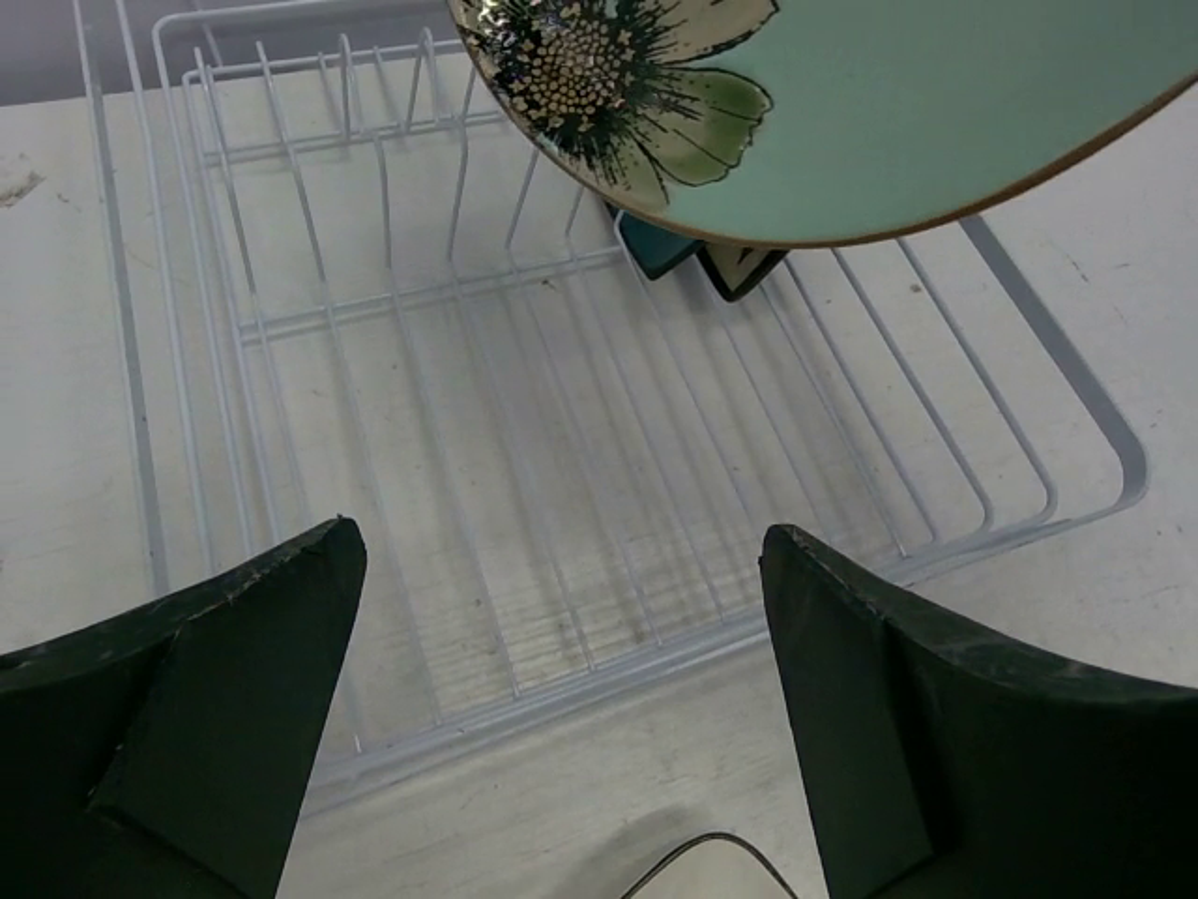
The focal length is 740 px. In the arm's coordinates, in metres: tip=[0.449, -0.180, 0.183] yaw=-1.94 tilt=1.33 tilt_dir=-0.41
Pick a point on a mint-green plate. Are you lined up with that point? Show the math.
Mint-green plate: pixel (775, 122)
Where the gripper would land if lowered vertically: (507, 671)
Error right in the image ≈ 0.047 m
Error up in the image ≈ 0.100 m
Image right, in the arm's axes = (cos(yaw), sin(yaw)) = (cos(-1.94), sin(-1.94)) = (-0.361, -0.933)
Image up, in the arm's axes = (-sin(yaw), cos(yaw)) = (0.933, -0.361)
Move = error right × image right + error up × image up = 0.047 × (-0.361, -0.933) + 0.100 × (0.933, -0.361) = (0.076, -0.080) m
Target = tip + move = (0.449, -0.180) + (0.076, -0.080) = (0.525, -0.260) m
Distance to move = √(0.076² + (-0.080)²) = 0.110 m
Lined up (within 0.02 m)? 0.110 ≥ 0.02, so no
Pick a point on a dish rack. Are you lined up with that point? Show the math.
Dish rack: pixel (388, 326)
Where the gripper would land if lowered vertically: (507, 671)
Error right in the image ≈ -0.065 m
Error up in the image ≈ 0.158 m
Image right, in the arm's axes = (cos(yaw), sin(yaw)) = (cos(-1.94), sin(-1.94)) = (-0.361, -0.933)
Image up, in the arm's axes = (-sin(yaw), cos(yaw)) = (0.933, -0.361)
Move = error right × image right + error up × image up = -0.065 × (-0.361, -0.933) + 0.158 × (0.933, -0.361) = (0.171, 0.004) m
Target = tip + move = (0.449, -0.180) + (0.171, 0.004) = (0.620, -0.176) m
Distance to move = √(0.171² + 0.004²) = 0.171 m
Lined up (within 0.02 m)? 0.171 ≥ 0.02, so no
